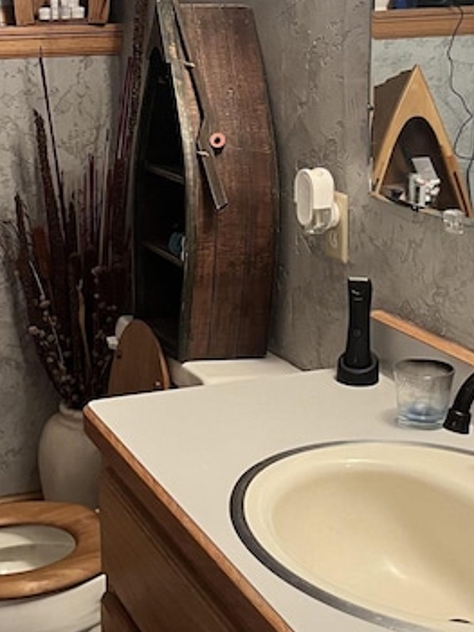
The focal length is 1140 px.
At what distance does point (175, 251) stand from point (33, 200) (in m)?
0.81

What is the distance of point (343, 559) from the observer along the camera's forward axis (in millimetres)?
1478

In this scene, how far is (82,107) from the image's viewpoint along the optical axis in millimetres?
2902

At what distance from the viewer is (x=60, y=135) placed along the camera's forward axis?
114 inches

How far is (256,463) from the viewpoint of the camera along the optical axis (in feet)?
4.84

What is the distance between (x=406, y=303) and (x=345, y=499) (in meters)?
0.43

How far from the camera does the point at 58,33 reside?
2797mm

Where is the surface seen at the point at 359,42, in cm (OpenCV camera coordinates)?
(20, -44, 183)

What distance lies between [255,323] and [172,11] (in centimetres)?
61

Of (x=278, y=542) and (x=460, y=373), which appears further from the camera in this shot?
(x=460, y=373)

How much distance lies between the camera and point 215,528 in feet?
4.25

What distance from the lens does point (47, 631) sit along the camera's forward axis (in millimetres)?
2081

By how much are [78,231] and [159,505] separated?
155 centimetres

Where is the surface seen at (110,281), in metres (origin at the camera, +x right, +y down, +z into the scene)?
(-0.31, -0.08, 2.79)

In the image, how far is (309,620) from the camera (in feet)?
3.64

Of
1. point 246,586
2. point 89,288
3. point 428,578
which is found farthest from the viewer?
point 89,288

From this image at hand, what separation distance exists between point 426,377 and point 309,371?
1.22 feet

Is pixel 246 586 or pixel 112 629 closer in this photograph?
pixel 246 586

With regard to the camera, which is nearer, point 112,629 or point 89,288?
point 112,629

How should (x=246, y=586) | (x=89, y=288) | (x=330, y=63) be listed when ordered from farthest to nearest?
(x=89, y=288), (x=330, y=63), (x=246, y=586)

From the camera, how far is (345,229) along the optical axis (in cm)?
194

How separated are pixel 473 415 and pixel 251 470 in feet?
1.21

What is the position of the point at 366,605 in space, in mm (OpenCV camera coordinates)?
(122, 278, 1135)
